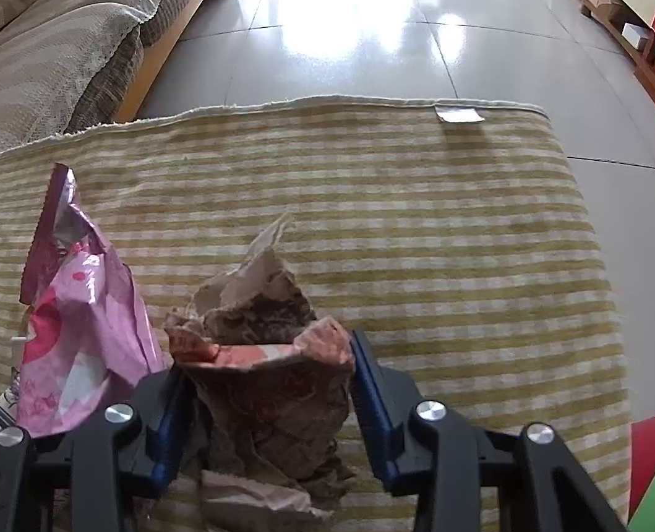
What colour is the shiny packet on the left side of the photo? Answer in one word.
Pink
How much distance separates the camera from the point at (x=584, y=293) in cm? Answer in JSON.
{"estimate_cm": 14.1}
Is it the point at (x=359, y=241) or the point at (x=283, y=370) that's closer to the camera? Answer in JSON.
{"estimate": "point at (x=283, y=370)"}
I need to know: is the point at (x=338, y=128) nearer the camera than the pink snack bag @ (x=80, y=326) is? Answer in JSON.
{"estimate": false}
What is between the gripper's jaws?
A crumpled brown wrapper
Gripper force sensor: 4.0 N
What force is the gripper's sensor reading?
4.0 N
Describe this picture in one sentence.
A robot gripper with two dark jaws is around a crumpled brown wrapper above a striped and checked cloth, with a shiny pink packet to the left and a tiled floor beyond.
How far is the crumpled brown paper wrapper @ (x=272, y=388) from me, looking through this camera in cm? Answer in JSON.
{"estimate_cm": 9.4}
